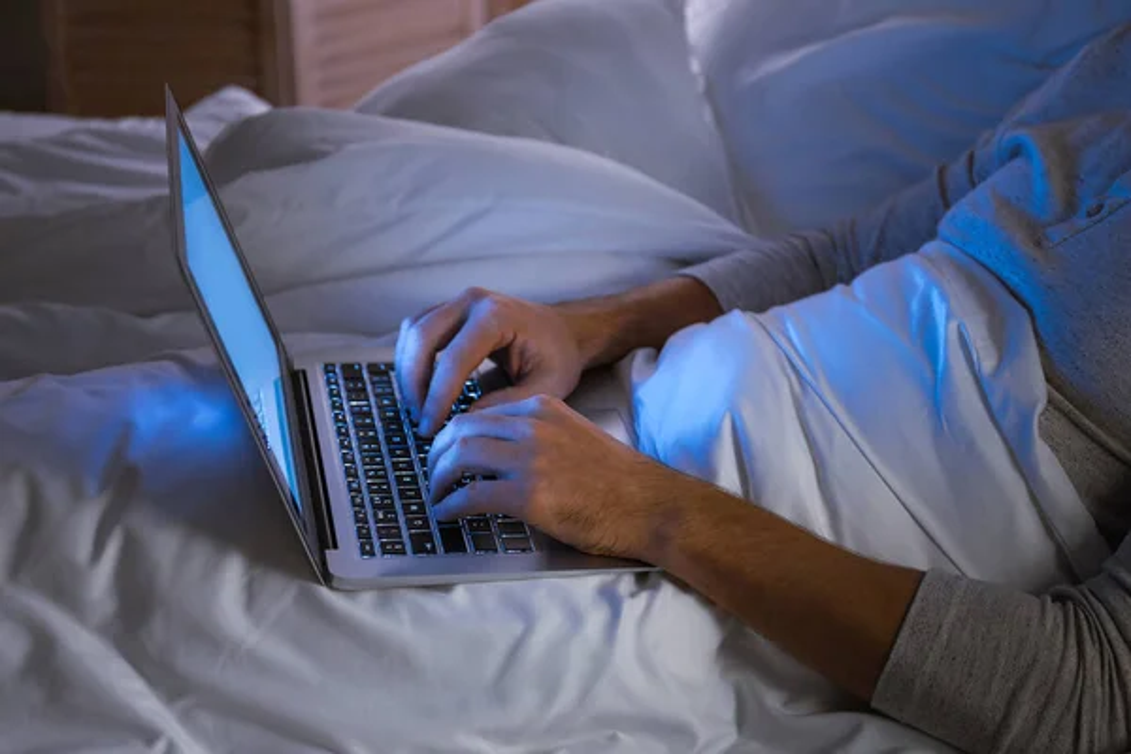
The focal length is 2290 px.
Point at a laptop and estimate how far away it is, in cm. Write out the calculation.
Location: (351, 425)
Endpoints: (166, 89), (498, 579)
Apparent size = √((498 - 166)² + (579 - 89)²) = 592 px
Actual size ≈ 40.2 cm
Depth = focal length × actual size / apparent size = 2290 × 40.2 / 592 = 155.5 cm
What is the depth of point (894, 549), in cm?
155.9
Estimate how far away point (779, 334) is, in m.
1.68
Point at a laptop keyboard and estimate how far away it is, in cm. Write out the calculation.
Location: (402, 474)
Endpoints: (325, 366), (458, 553)
Apparent size = √((458 - 325)² + (553 - 366)²) = 229 px
Actual size ≈ 15.8 cm
Depth = focal length × actual size / apparent size = 2290 × 15.8 / 229 = 158.0 cm
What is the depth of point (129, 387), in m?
1.62
